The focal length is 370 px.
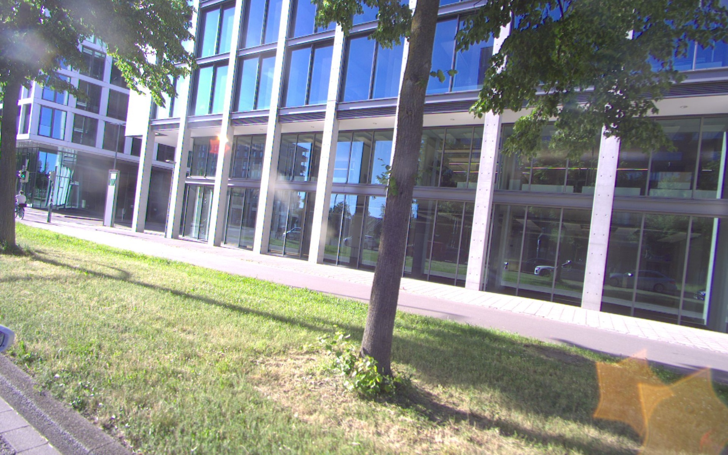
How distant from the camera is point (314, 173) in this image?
73.6 feet

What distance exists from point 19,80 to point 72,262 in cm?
411

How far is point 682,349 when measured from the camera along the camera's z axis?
7.86 m

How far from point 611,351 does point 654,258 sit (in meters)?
7.72

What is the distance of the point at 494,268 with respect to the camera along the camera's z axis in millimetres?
16764

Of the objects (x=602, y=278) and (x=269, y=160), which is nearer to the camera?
(x=602, y=278)

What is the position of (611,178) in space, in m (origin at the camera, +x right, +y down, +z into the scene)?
(7.70, -1.80, 11.72)

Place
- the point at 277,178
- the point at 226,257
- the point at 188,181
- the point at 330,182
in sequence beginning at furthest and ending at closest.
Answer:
the point at 188,181, the point at 277,178, the point at 330,182, the point at 226,257

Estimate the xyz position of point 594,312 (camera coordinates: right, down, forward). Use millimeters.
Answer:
(6954, 2198, 11381)

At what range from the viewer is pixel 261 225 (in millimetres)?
19441

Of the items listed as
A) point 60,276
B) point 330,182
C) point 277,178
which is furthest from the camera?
point 277,178

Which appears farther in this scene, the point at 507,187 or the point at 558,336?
the point at 507,187

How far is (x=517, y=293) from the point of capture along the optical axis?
48.4 feet

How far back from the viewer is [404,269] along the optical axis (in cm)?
359

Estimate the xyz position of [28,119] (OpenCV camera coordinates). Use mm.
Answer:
(-33591, -11342, 37249)

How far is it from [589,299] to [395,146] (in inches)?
434

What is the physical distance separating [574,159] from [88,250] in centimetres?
1368

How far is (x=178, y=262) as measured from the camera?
12583 mm

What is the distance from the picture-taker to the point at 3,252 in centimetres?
841

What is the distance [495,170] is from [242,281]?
9.62 m

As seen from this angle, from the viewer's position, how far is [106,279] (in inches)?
280

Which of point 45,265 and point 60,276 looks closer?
point 60,276

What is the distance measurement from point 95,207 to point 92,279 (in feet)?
151
